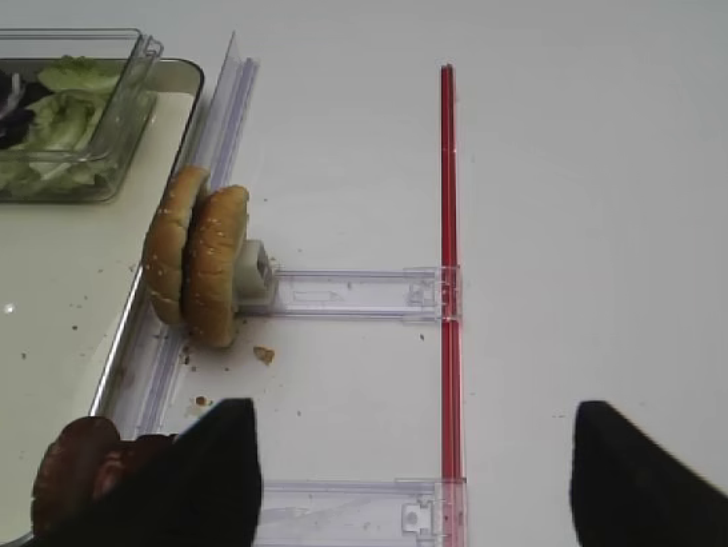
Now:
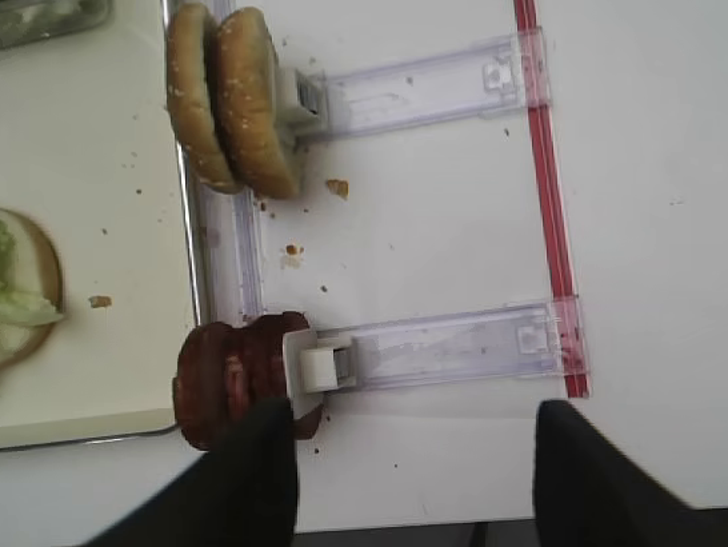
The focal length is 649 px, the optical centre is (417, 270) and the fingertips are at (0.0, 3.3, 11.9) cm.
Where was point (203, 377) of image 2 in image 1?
[80, 455]
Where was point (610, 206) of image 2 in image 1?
[501, 409]
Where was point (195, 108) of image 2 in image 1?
[175, 225]
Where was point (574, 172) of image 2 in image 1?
[474, 377]
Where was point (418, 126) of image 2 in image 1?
[348, 319]
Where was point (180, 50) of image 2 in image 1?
[180, 184]
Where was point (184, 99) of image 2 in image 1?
[169, 216]
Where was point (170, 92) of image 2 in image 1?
[158, 212]
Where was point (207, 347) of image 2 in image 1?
[94, 432]
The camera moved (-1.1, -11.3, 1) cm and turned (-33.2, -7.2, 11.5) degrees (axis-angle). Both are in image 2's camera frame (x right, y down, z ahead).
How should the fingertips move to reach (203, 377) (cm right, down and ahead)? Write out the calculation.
Match in image 1: (80, 455)
Lens distortion: small
Without the rotation = (80, 455) rotated by (33.2, 7.2, -11.5) degrees = (187, 123)
Parallax in y = 123 - 377 = -254 px
Pixels from centre = 123 - 270 = -147 px
Depth = (focal length · move down - pixels from centre · move ahead) / parallax = (649 · (-11.3) - (-147) · 1) / (-254) = (-7333.7 - (-147)) / (-254) = -7186.7 / (-254) = 28.3 cm
Right of the camera = (x - centre x) · depth / focal length = (203 - 417) · 28.3 / 649 = -9.3 cm
Down from the camera = (y - centre y) · depth / focal length = (377 - 270) · 28.3 / 649 = 4.7 cm
Offset = (right, down, depth) - fingertips = (-9.3, 4.7, 28.3) - (0.0, 3.3, 11.9) = (-9.3, 1.4, 16.4) cm
Between the fingers? no
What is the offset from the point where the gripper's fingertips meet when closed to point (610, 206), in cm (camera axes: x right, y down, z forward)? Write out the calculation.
Match in image 1: (501, 409)
Lens distortion: small
Without the rotation = (501, 409) rotated by (33.2, 7.2, -11.5) degrees = (583, -11)
Parallax in y = -11 - 206 = -217 px
Pixels from centre = -11 - 270 = -281 px
Depth = (focal length · move down - pixels from centre · move ahead) / parallax = (649 · (-11.3) - (-281) · 1) / (-217) = (-7333.7 - (-281)) / (-217) = -7052.7 / (-217) = 32.5 cm
Right of the camera = (x - centre x) · depth / focal length = (610 - 417) · 32.5 / 649 = 9.7 cm
Down from the camera = (y - centre y) · depth / focal length = (206 - 270) · 32.5 / 649 = -3.2 cm
Offset = (right, down, depth) - fingertips = (9.7, -3.2, 32.5) - (0.0, 3.3, 11.9) = (9.7, -6.5, 20.6) cm
Between the fingers? no
